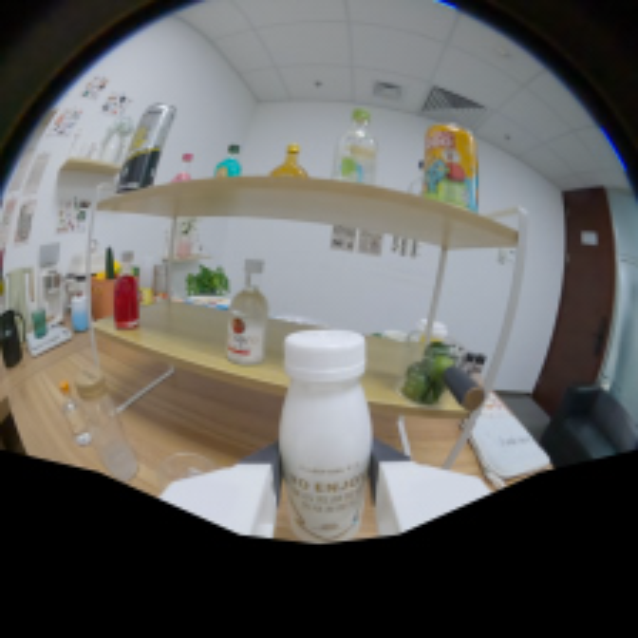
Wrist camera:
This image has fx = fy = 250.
[request] The white milk bottle at (326,428) further away than the red label at (246,326)? Return a boolean.
[reply] false
[request] how far is the red label at (246,326) from the white milk bottle at (326,428) in real life
Report lengths in m.
[reply] 0.15
[request] Tell me how far into the scene the green plant at (209,280) sits, measured from the camera. Report lengths in m.
[reply] 1.39
[request] How far back from the lens is the white sheet at (505,442)? Report lengths in m.
[reply] 0.32
